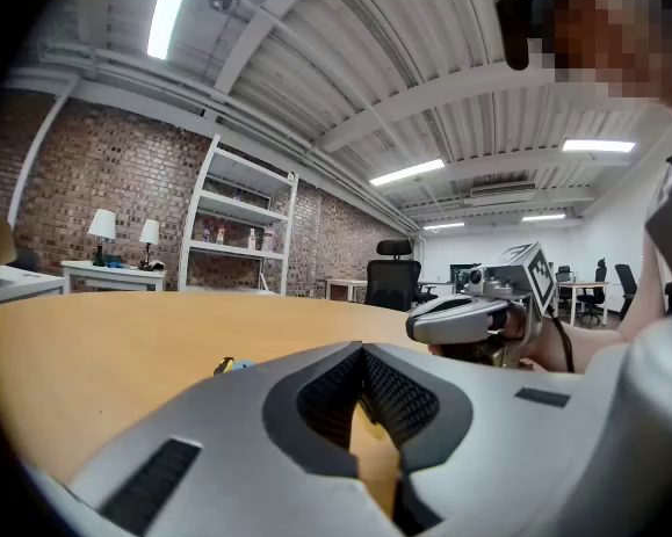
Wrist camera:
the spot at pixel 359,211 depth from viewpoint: 393.5 cm
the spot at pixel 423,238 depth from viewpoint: 509.4 cm
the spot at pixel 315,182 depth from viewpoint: 290.8 cm
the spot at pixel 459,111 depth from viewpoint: 140.6 cm
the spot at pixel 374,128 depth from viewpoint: 176.3 cm
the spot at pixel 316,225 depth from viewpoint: 302.6 cm
